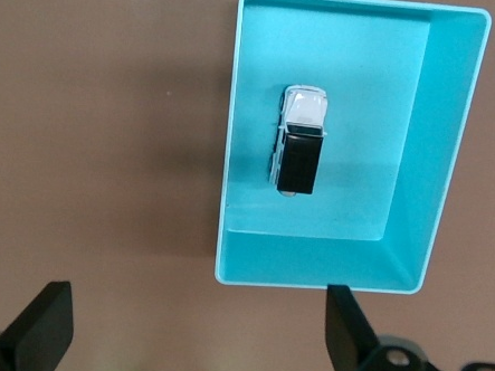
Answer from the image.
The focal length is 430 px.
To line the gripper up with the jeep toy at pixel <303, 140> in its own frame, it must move 21mm up.
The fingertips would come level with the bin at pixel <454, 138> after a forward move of 284mm.
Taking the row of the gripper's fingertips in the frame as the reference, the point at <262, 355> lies below it.
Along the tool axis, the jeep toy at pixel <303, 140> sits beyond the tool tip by 313mm.
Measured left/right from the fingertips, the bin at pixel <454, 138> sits 244mm right.
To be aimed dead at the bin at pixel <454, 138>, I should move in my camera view up.
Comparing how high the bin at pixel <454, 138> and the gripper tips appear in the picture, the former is higher.
